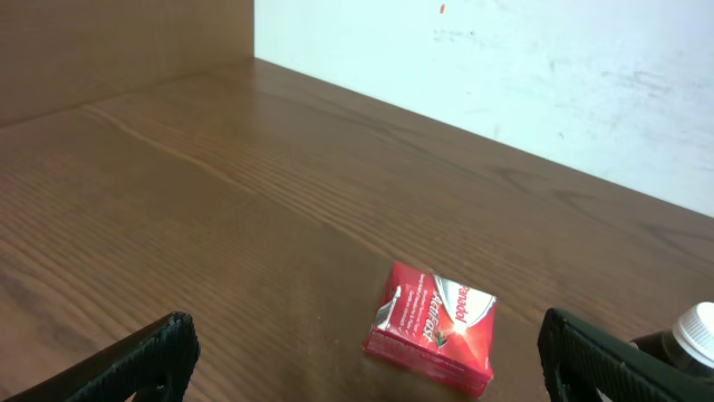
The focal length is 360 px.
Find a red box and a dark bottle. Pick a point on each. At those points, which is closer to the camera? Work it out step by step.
Red box: at (432, 328), depth ~ 24.8 cm
Dark bottle: at (681, 345), depth ~ 19.4 cm
Comparison: 19.4 < 24.8
Answer: dark bottle
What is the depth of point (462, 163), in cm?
51.1
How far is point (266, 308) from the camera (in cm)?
28.0
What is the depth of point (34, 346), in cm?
23.0
